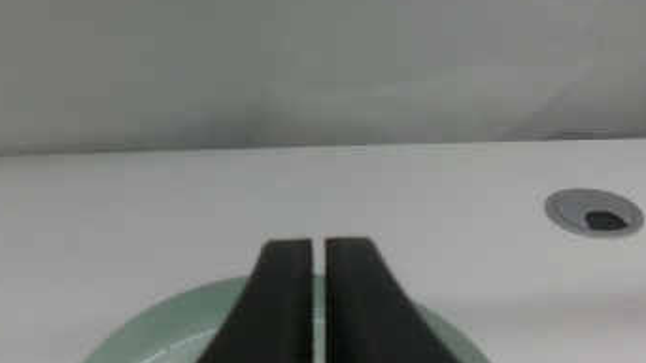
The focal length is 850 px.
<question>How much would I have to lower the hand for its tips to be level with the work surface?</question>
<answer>20.0 centimetres.</answer>
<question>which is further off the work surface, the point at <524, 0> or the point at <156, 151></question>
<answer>The point at <524, 0>.</answer>
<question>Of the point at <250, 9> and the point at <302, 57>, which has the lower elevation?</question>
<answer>The point at <302, 57>.</answer>
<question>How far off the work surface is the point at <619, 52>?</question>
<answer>5.2 centimetres.</answer>
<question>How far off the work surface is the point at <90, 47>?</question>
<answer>7.5 centimetres.</answer>
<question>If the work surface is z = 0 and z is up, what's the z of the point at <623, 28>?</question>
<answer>7.1 centimetres.</answer>
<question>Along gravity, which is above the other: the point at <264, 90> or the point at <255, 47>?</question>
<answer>The point at <255, 47>.</answer>
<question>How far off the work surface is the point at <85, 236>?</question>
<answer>0.0 centimetres.</answer>
